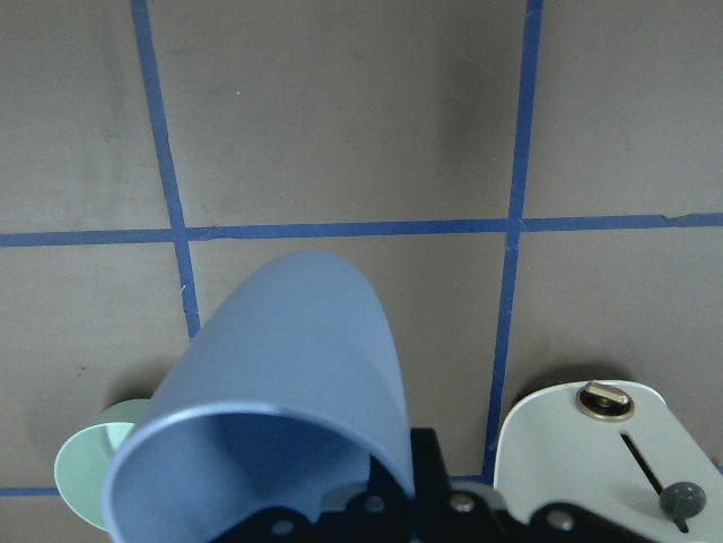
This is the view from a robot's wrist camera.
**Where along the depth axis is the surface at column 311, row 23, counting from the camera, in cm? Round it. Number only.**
32

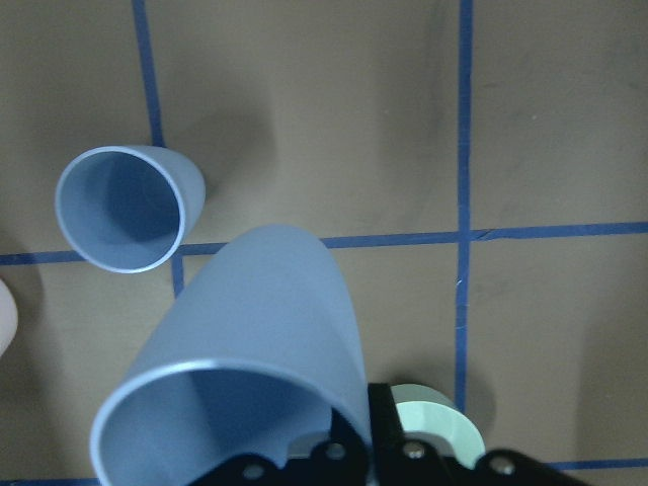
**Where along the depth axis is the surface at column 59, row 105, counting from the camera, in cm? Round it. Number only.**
37

